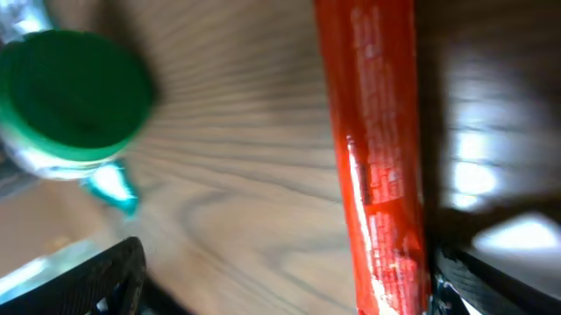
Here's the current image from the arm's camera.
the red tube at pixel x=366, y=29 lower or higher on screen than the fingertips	Higher.
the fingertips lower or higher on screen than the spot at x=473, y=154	Lower.
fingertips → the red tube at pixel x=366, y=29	7.4 cm.
